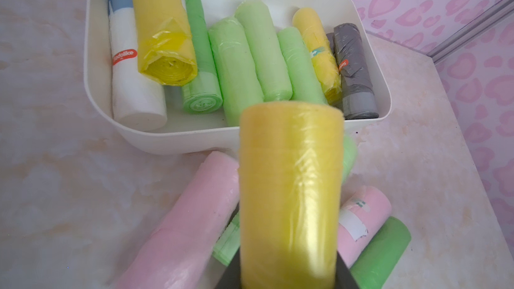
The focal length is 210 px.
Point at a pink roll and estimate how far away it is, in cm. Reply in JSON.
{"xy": [156, 284], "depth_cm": 16.0}
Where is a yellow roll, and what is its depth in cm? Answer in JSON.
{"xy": [290, 133], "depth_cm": 6.3}
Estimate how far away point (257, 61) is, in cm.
28.0
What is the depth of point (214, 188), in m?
0.203
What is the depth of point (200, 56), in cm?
24.1
